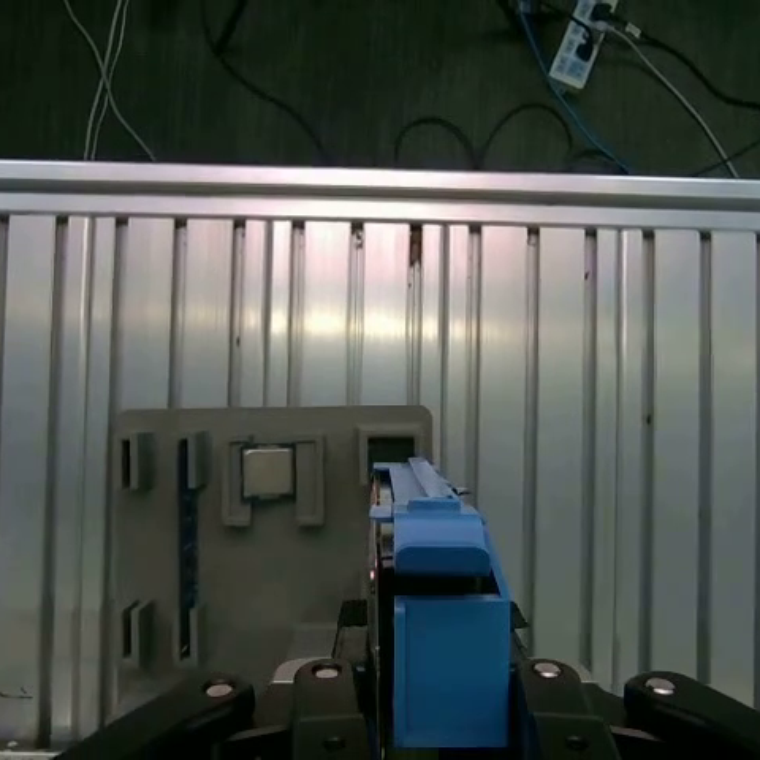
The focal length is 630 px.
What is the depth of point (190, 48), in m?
1.26
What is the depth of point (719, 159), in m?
1.28
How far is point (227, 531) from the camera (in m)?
0.41
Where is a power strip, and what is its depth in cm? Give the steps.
Position in the image: (572, 70)
Opposite edges: (566, 33), (601, 47)
Span in the image = √((601 - 566)² + (47 - 33)²) = 38 px
Real span ≈ 7.7 cm
Distance = focal length × real span / span in the image = 630 × 7.7 / 38 = 127.7 cm
